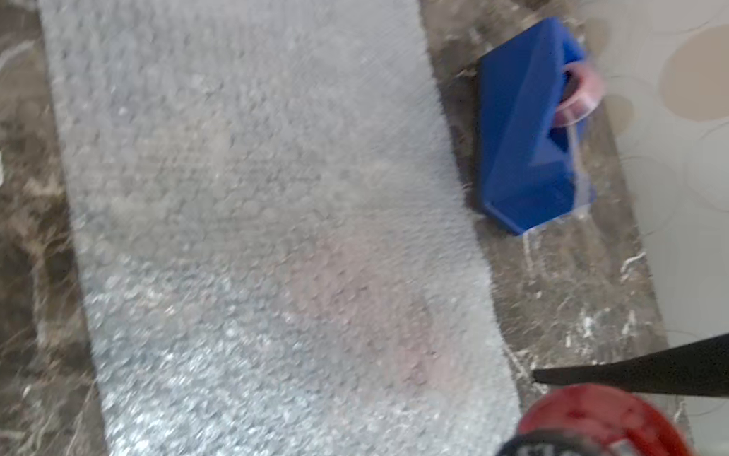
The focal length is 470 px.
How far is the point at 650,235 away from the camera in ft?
2.501

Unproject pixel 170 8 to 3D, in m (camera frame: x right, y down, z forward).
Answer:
(-0.105, -0.110, 0.246)

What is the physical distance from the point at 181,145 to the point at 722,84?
71.9 cm

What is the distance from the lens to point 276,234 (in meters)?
0.262

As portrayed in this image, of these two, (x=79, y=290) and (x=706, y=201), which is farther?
(x=706, y=201)

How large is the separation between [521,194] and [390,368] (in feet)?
0.589

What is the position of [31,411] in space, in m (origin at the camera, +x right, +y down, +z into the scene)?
(-0.125, 0.064, 0.150)

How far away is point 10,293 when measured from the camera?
0.508 feet

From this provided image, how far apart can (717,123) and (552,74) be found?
40.7 centimetres

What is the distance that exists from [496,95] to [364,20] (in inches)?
5.55

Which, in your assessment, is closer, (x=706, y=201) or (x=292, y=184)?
(x=292, y=184)

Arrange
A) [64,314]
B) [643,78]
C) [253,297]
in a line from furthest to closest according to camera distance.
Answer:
[643,78] → [253,297] → [64,314]

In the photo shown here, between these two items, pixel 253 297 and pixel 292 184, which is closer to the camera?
pixel 253 297

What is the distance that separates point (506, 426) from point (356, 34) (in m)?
0.289

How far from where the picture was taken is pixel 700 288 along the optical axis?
72.6 centimetres

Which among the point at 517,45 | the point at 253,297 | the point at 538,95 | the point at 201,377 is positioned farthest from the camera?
the point at 517,45

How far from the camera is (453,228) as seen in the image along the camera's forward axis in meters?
0.394

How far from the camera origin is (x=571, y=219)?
555 millimetres

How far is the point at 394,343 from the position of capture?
1.024 ft

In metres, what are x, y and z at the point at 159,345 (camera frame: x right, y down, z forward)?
(-0.091, 0.049, 0.195)

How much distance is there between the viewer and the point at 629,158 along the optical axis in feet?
2.566

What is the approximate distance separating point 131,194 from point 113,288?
4.3 cm

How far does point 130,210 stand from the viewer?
0.201 m
